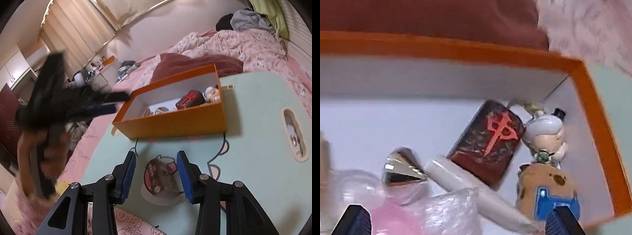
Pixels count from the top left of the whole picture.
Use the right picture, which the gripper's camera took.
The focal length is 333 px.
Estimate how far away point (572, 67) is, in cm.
25.2
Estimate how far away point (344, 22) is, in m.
0.25
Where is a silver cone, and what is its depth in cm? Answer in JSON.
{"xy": [407, 171], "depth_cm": 21.5}
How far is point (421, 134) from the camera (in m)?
0.24
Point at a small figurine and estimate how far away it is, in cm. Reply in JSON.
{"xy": [546, 175], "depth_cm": 23.2}
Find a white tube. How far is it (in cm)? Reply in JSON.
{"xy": [484, 197], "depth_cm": 22.0}
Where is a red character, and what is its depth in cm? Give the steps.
Location: (490, 144)
Opposite edges: (467, 126), (512, 156)
Span in the image = √((512 − 467)² + (156 − 126)²) = 54 px
Actual span ≈ 3.9 cm
Depth = focal length × actual span / span in the image = 333 × 3.9 / 54 = 24.1 cm
